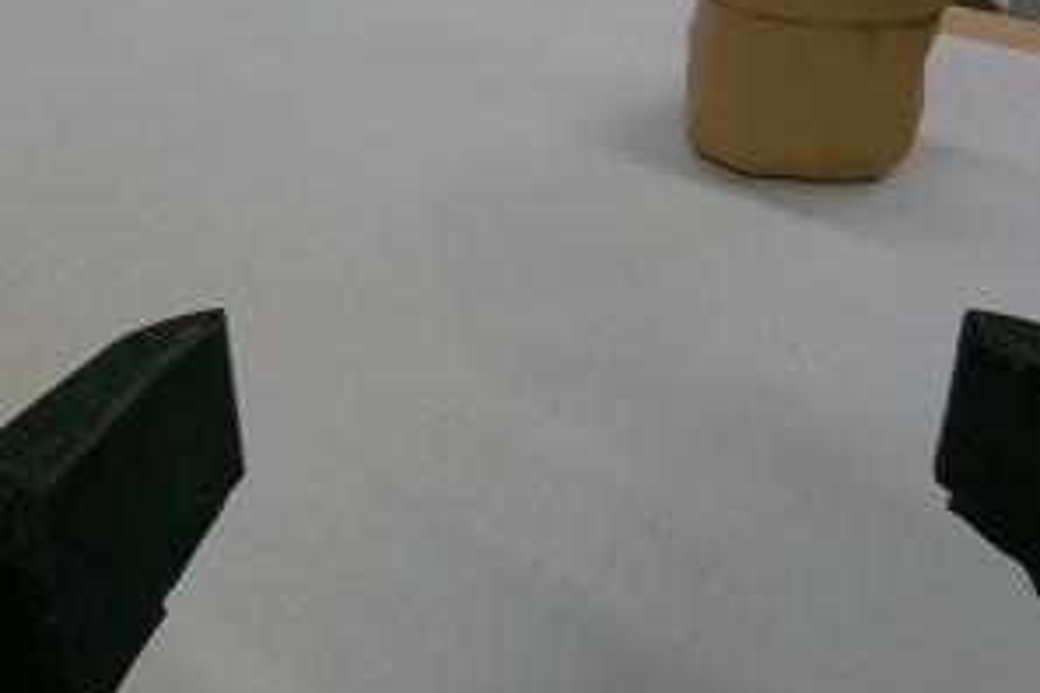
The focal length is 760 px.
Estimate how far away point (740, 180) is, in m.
0.262
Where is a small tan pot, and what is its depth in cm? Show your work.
Location: (821, 8)
Endpoints: (691, 21), (927, 53)
Span in pixels = √((927 − 691)² + (53 − 21)²) = 238 px
Actual span ≈ 7.2 cm
Depth = focal length × actual span ÷ span in pixels = 760 × 7.2 ÷ 238 = 23.0 cm
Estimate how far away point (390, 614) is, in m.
0.150
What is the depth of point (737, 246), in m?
0.235
